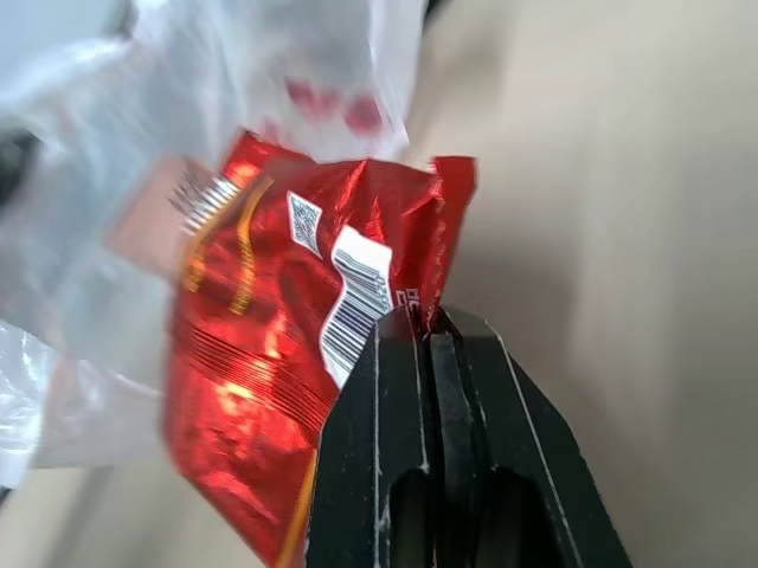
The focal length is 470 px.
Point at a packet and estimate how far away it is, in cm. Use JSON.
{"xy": [320, 247], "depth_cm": 12.2}
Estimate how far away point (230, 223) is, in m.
0.157
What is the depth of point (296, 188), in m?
0.135
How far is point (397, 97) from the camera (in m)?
0.236
